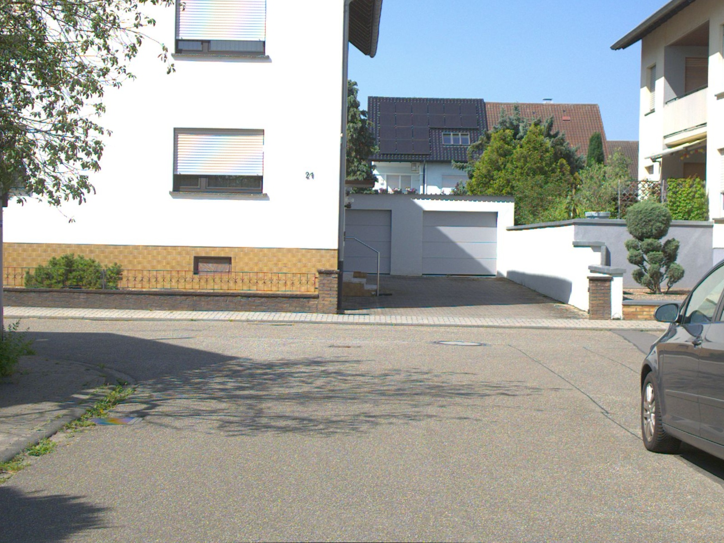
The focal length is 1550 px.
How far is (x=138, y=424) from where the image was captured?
13.4 meters

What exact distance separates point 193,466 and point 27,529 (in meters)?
2.32

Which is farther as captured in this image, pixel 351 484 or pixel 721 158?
pixel 721 158

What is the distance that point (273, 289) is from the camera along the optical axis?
31932mm

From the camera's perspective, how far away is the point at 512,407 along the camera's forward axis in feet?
47.9

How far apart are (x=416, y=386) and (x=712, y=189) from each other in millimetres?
20818

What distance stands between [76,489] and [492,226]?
42.1m

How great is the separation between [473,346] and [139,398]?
8.24 m

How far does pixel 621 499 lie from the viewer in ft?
31.1

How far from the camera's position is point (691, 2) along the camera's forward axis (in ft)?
117

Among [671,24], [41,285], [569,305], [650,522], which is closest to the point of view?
[650,522]

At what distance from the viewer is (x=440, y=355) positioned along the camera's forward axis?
20.3 meters

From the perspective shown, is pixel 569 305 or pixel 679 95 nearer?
pixel 569 305

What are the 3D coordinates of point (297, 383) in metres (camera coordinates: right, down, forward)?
(-0.68, 1.19, 16.50)

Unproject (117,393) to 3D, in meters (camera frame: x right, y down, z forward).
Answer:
(-2.38, 1.18, 15.12)

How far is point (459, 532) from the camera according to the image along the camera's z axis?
26.9ft

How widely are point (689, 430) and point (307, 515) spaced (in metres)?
3.39

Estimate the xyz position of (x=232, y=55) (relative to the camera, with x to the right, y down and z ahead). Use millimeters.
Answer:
(-2655, -4399, 31728)

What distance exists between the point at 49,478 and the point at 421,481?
7.94ft

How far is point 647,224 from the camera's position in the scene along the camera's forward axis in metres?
33.2

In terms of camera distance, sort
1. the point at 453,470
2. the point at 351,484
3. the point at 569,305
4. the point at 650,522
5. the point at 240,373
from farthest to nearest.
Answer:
1. the point at 569,305
2. the point at 240,373
3. the point at 453,470
4. the point at 351,484
5. the point at 650,522

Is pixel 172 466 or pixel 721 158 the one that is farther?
pixel 721 158

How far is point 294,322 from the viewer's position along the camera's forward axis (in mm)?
26717
